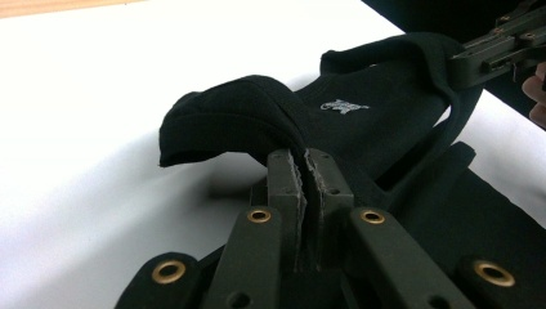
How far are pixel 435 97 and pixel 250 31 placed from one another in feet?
0.759

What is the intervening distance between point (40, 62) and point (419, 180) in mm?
329

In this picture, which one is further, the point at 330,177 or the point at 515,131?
the point at 515,131

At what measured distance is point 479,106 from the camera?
1.353 feet

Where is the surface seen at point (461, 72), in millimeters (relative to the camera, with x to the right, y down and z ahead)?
(126, -55, 186)

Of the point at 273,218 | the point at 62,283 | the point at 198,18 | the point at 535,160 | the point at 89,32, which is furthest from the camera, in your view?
the point at 535,160

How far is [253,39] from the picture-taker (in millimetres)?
332

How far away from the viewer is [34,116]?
19.0 centimetres

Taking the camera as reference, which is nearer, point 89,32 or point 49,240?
point 49,240

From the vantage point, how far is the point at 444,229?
9.18 inches

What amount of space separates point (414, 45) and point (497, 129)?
30.4 centimetres

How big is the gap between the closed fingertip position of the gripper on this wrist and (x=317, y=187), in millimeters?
30

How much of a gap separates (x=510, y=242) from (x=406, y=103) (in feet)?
0.594

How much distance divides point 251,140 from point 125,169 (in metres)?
0.123

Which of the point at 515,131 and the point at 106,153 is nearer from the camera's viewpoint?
the point at 106,153

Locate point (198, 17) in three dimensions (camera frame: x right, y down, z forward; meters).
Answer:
(-0.086, -0.159, 0.322)

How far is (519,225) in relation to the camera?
267 millimetres

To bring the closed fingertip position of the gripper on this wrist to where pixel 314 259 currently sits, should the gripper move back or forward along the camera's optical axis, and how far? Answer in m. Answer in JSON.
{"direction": "back", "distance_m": 0.029}

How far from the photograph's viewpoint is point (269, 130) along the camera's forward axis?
0.346ft

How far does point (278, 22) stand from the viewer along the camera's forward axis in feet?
1.227

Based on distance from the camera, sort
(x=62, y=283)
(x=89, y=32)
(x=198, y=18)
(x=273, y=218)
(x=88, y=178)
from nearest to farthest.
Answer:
(x=273, y=218) → (x=62, y=283) → (x=88, y=178) → (x=89, y=32) → (x=198, y=18)

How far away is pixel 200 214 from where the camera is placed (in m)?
0.186

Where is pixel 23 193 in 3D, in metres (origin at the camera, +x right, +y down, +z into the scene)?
(-0.145, 0.023, 0.161)

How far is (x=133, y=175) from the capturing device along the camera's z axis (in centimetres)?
18.8

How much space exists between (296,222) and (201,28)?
292mm

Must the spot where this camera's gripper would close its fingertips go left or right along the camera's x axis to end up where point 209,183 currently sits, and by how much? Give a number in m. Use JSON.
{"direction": "left", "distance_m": 0.055}

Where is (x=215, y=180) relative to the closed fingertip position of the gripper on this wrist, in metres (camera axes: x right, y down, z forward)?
(-0.051, 0.012, 0.090)
